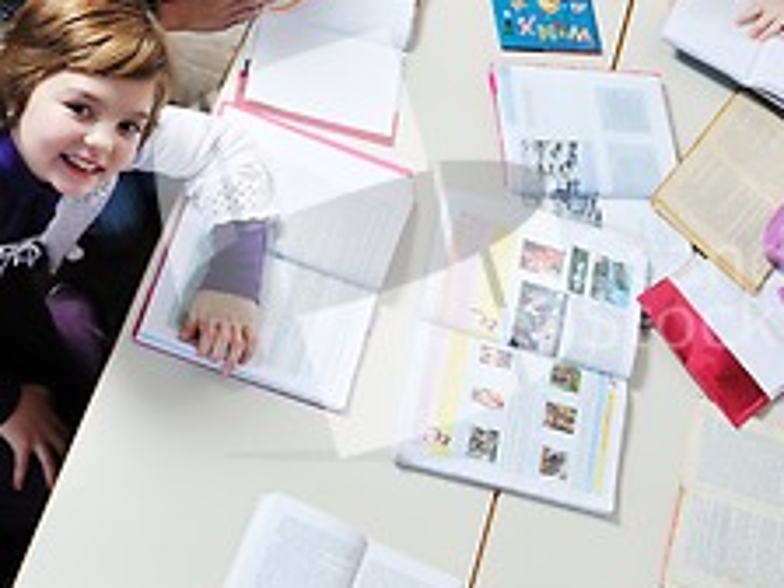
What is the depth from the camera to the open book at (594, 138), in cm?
232.4
